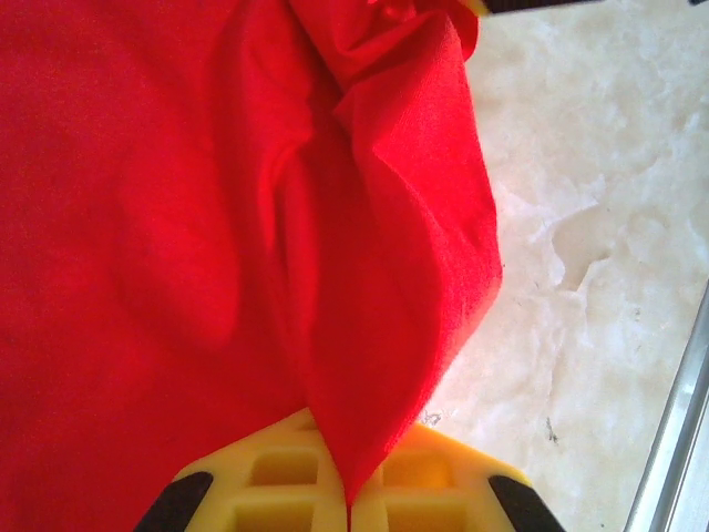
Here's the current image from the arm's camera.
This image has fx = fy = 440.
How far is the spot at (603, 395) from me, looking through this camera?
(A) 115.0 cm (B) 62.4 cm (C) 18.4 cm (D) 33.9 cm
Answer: (C)
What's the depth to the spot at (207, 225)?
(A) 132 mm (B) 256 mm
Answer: (A)
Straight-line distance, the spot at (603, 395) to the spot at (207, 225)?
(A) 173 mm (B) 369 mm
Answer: (A)
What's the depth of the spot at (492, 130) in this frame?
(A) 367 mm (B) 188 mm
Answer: (B)
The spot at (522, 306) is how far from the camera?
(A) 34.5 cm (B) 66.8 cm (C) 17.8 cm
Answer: (C)
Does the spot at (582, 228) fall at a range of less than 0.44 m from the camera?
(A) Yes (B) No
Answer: (A)
